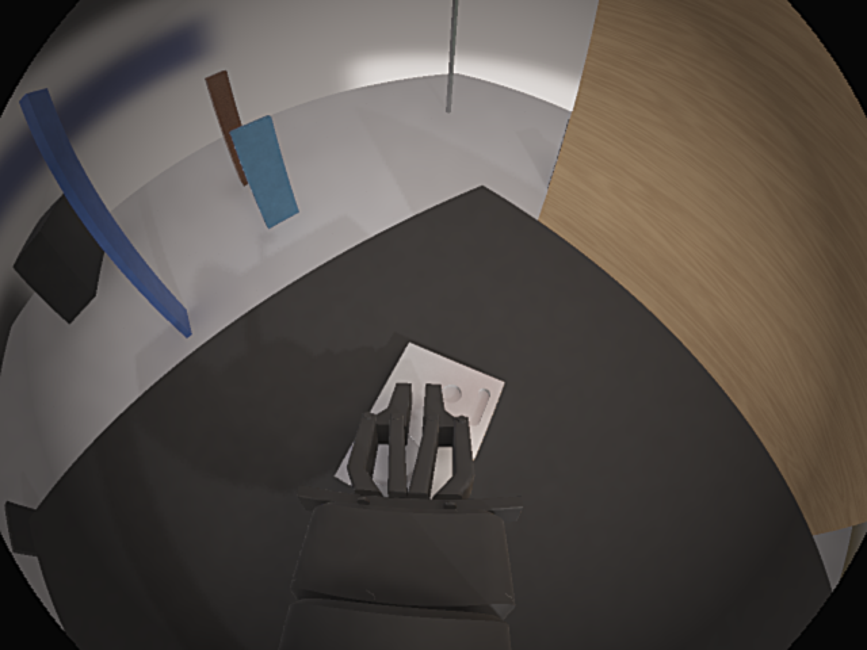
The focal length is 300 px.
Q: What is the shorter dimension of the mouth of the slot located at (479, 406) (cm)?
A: 0.9
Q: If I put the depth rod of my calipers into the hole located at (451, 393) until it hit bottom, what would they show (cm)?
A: 0.5
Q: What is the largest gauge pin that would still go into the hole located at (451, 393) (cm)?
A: 1.4
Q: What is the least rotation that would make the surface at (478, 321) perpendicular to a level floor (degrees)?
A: 90
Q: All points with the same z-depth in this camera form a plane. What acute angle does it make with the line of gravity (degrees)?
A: 58
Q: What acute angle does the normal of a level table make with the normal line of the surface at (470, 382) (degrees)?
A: 0
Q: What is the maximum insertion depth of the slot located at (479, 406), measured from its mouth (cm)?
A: 0.5
